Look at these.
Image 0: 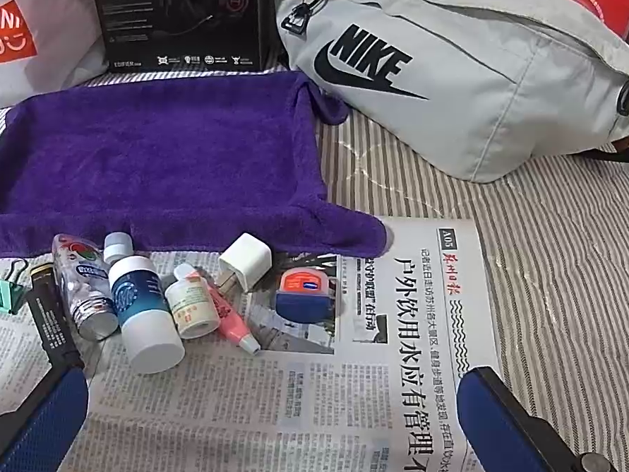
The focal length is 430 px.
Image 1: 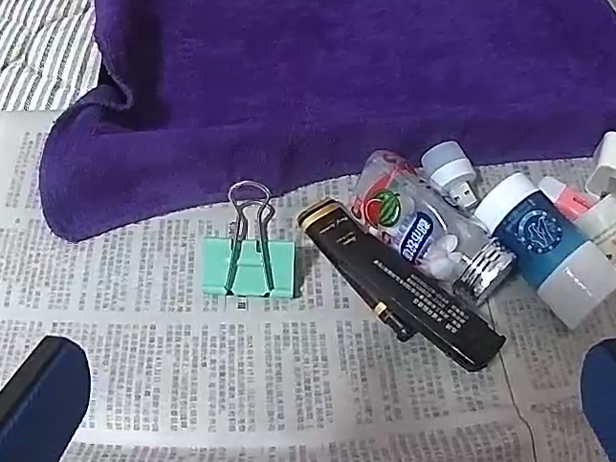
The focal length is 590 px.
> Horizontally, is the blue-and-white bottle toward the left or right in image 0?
left
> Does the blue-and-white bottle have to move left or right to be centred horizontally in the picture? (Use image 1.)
left
